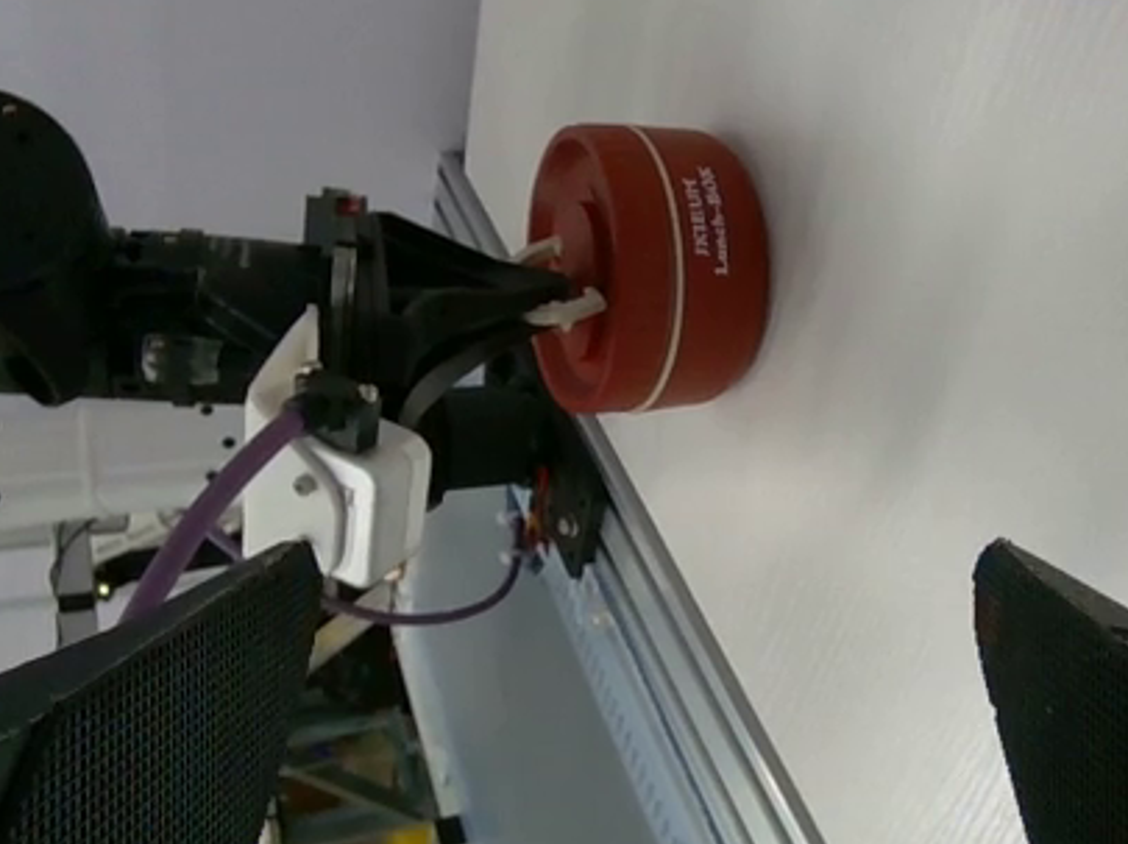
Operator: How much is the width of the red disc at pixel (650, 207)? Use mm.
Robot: 85 millimeters.
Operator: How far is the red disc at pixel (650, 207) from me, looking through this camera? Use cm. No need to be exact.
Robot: 40 centimeters.
